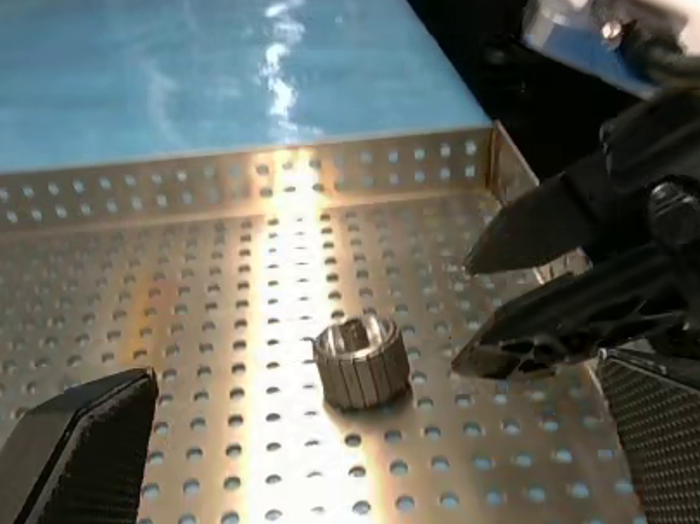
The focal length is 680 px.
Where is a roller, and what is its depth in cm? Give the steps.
Location: (363, 362)
Opposite edges: (351, 316), (373, 407)
Apparent size = sqrt((373 - 351)**2 + (407 - 316)**2) = 94 px
True size ~ 3.6 cm
Depth = focal length * true size / apparent size = 680 * 3.6 / 94 = 26.0 cm
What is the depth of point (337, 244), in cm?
33.9
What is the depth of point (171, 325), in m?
0.299
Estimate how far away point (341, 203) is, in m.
0.375
